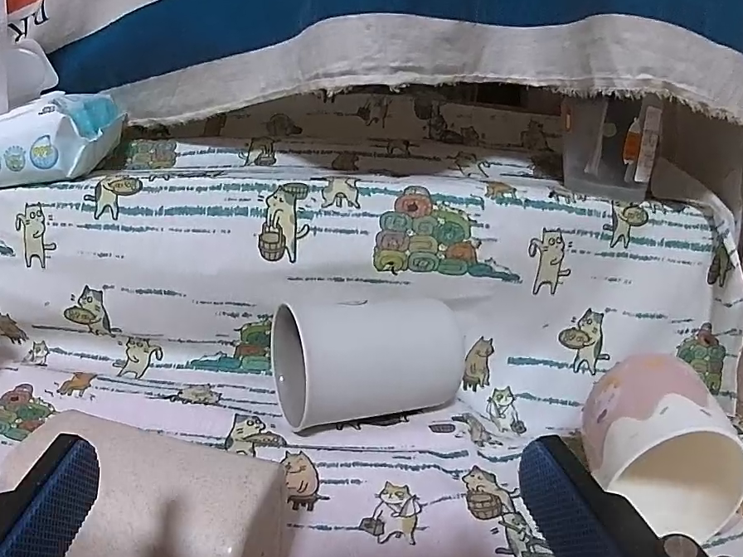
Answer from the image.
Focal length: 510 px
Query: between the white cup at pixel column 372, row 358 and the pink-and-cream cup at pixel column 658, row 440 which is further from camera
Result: Farther: the white cup
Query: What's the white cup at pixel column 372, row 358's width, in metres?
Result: Best guess: 0.070 metres.
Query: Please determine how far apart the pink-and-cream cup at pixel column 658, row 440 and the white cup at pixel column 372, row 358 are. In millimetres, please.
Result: The distance is about 166 millimetres.
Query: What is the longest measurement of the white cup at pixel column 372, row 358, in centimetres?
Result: Looks like 13.0 centimetres.
